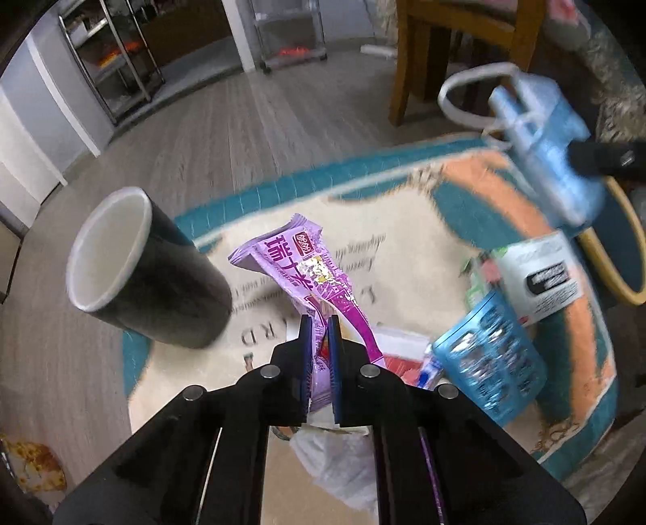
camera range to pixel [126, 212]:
0.12 meters
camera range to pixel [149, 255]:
0.10 meters
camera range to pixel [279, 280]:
0.13 meters
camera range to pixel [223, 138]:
0.72 meters
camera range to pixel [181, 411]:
0.06 meters
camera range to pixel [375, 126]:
0.64 meters
